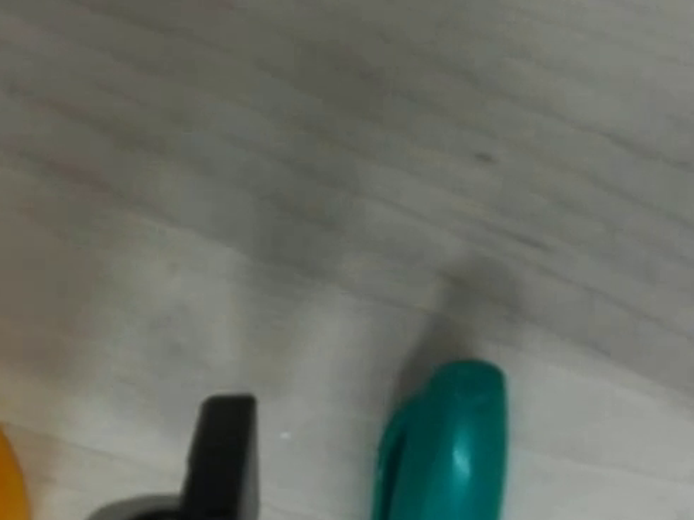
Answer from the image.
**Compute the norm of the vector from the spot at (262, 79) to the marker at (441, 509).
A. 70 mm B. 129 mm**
A.

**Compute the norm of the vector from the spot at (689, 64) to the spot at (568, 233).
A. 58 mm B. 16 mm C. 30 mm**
C.

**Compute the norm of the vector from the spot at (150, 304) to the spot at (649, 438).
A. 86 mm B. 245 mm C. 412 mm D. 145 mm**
A.

